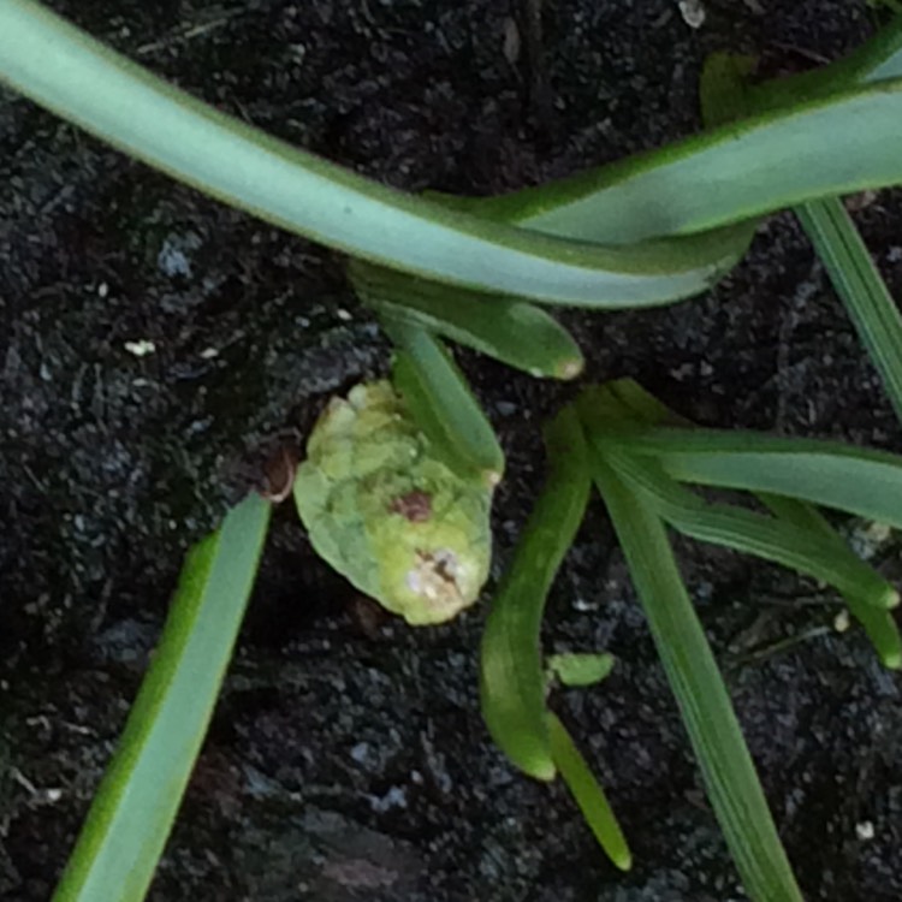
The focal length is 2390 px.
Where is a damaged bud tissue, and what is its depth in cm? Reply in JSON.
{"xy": [392, 509], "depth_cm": 23.6}
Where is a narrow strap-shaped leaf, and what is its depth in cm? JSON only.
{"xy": [527, 606], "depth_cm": 23.4}
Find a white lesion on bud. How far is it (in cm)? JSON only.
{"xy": [437, 577], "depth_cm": 23.8}
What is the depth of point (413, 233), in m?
0.213
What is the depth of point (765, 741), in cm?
26.9
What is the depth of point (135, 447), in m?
0.251
